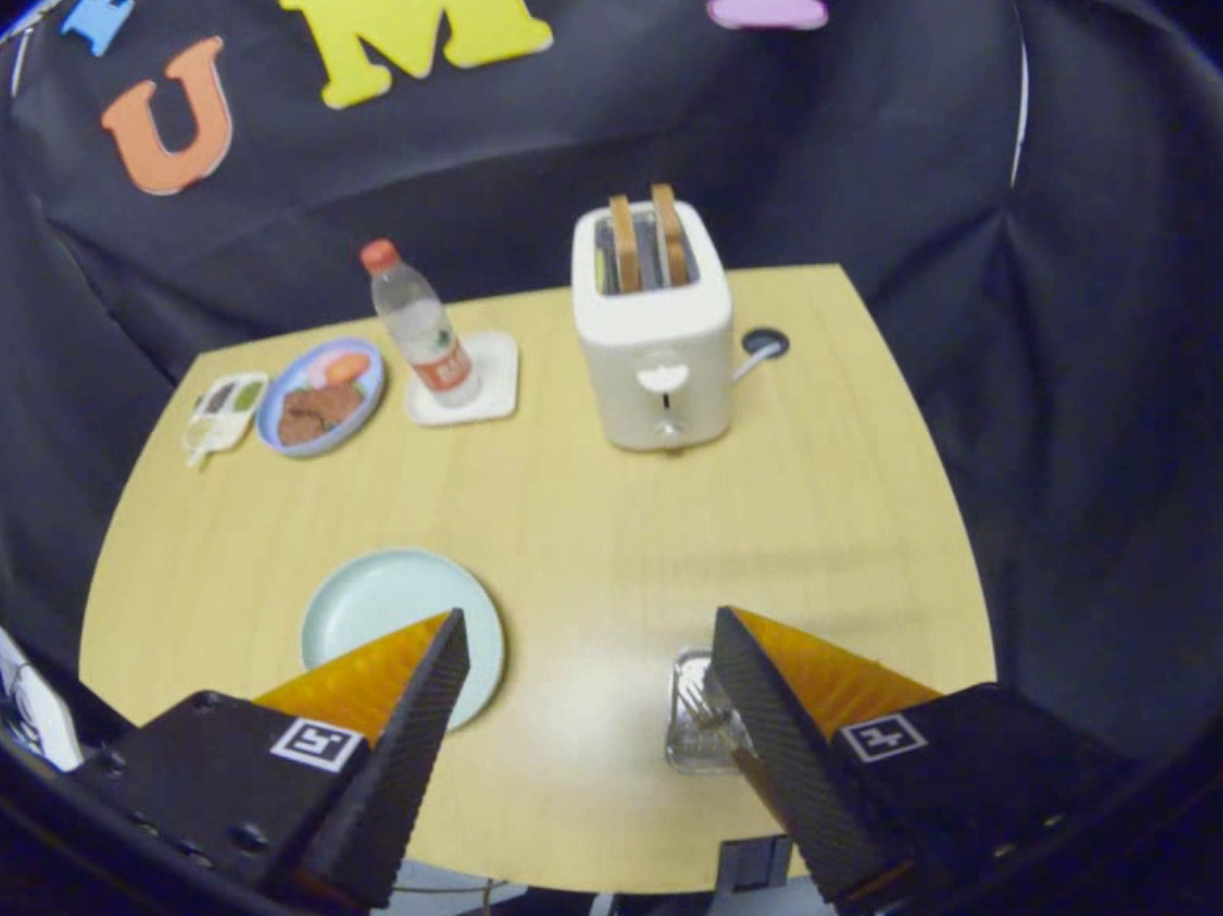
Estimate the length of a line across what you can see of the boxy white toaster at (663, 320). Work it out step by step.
Actual size ≈ 11.5 cm
Opposite edges: (582, 341), (733, 302)
Size in pixels = sqrt((733 - 582)^2 + (341 - 302)^2) = 156 px
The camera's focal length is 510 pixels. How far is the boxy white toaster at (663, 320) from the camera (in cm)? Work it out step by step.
Depth = focal length * actual size / size in pixels = 510 * 11.5 / 156 = 37.6 cm
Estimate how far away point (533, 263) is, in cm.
75.1
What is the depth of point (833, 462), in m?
0.426
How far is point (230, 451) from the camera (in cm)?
57.3
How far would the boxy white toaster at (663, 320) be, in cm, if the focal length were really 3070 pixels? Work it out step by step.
Depth = focal length * actual size / size in pixels = 3070 * 11.5 / 156 = 226.3 cm
